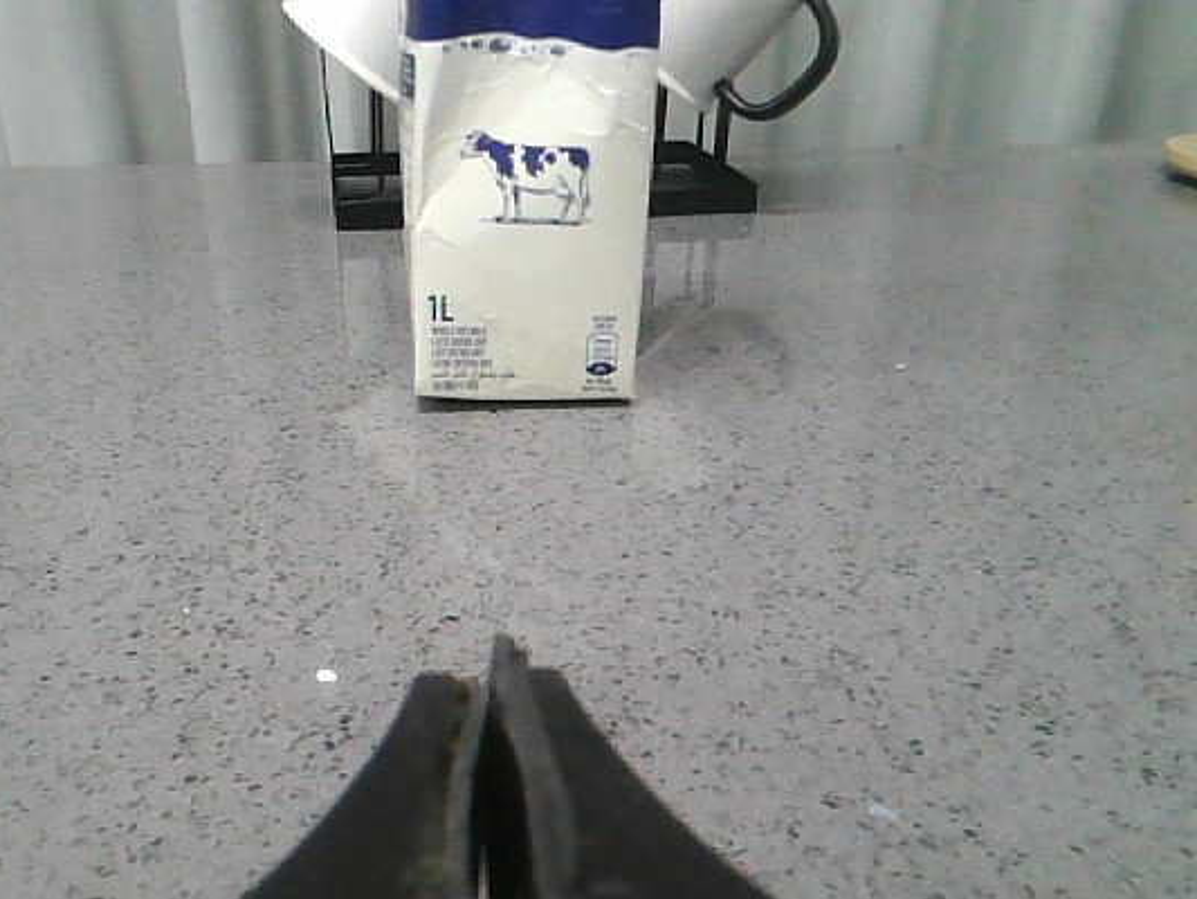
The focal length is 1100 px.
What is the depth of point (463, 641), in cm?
24.8
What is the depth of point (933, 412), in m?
0.36
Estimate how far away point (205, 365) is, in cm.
40.2
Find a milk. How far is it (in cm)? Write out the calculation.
Location: (526, 117)
Edge pixels: (405, 200), (645, 200)
Size in pixels = 645 − 405 = 240 px
Actual size ≈ 7.2 cm
Depth = focal length × actual size / size in pixels = 1100 × 7.2 / 240 = 33.0 cm
